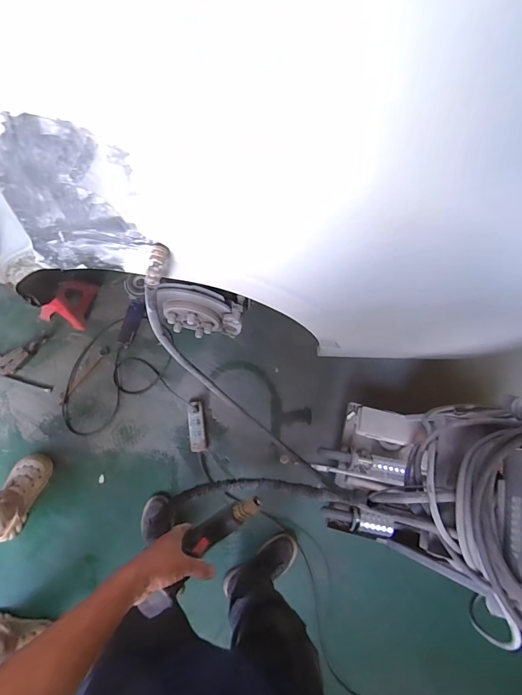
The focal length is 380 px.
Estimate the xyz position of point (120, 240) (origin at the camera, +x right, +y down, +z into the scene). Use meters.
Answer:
(-0.217, -0.164, 0.583)

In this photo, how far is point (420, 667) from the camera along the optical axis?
1.337 meters

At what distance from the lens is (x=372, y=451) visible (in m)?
1.283

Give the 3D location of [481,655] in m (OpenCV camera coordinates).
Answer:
(0.742, 1.036, 1.271)

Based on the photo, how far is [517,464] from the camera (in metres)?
0.661

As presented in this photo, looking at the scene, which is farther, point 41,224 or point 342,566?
point 342,566

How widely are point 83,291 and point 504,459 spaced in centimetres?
142.0

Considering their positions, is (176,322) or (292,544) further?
(292,544)

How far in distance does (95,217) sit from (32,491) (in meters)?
1.098

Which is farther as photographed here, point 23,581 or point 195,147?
point 23,581

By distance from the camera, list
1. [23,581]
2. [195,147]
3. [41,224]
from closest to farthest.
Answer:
[41,224], [195,147], [23,581]

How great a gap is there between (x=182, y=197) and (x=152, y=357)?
24.29 inches

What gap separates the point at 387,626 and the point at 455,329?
1093mm

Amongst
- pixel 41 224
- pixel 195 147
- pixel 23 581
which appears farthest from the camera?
pixel 23 581

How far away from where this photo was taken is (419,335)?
4.797 ft

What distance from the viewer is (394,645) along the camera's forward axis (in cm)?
135.8

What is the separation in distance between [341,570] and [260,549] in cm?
31.9

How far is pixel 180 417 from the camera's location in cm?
139.4

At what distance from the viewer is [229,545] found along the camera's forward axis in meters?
1.279

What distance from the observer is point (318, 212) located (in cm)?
111.4

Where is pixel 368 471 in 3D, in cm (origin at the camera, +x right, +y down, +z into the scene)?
(36.1, 41.8, 126.9)

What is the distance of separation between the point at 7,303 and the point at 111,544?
0.989 meters

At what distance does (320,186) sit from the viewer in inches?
40.53
